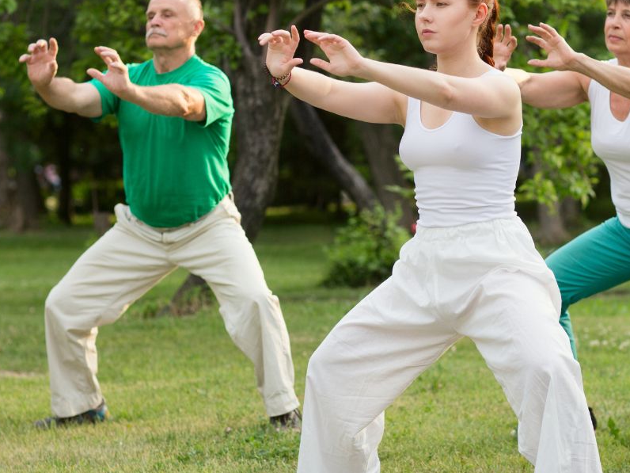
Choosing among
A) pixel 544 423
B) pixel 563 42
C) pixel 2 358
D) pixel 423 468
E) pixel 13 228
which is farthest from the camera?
pixel 13 228

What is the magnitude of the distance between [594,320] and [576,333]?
1194 millimetres

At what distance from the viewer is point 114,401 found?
7795 mm

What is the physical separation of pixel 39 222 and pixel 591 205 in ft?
62.0

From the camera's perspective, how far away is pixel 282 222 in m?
44.2

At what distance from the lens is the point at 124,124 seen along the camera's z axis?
651cm

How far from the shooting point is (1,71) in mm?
12405

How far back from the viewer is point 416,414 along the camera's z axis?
272 inches

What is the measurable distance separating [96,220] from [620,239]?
16553 millimetres

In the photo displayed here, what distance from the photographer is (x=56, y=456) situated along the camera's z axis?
20.1ft

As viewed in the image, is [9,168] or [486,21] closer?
[486,21]

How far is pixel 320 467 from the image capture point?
169 inches

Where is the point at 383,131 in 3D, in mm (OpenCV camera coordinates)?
(1345, -2051, 24563)

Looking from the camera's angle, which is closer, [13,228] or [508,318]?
[508,318]

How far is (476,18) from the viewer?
422 centimetres

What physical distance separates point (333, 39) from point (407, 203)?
20.1 meters

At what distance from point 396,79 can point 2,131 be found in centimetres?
3510

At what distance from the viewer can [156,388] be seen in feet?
27.0

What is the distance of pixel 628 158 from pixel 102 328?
7389 millimetres

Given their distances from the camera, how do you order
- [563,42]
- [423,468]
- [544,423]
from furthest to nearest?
[423,468] > [563,42] > [544,423]

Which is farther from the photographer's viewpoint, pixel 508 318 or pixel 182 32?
pixel 182 32

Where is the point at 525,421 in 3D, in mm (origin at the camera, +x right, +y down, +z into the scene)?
(677, 597, 4019)

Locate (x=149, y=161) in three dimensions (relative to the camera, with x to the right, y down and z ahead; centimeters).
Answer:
(-85, -39, 646)
